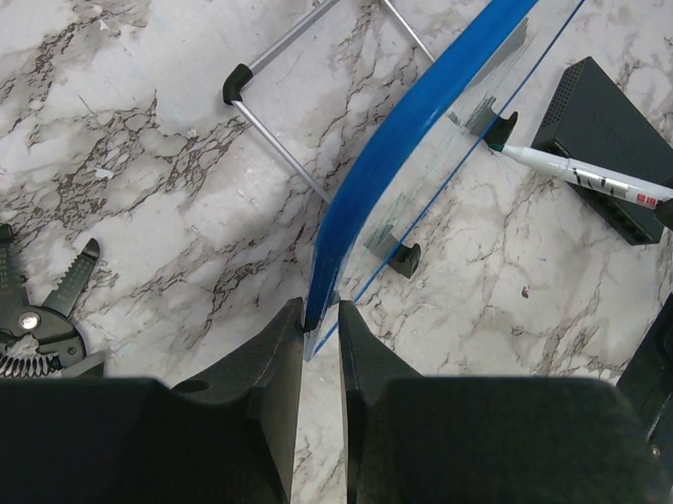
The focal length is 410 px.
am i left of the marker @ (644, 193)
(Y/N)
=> Y
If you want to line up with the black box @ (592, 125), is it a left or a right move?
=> right
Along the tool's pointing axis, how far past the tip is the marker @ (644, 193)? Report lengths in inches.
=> 2.2 inches
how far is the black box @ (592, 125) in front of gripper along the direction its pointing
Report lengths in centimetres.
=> 23.5 centimetres
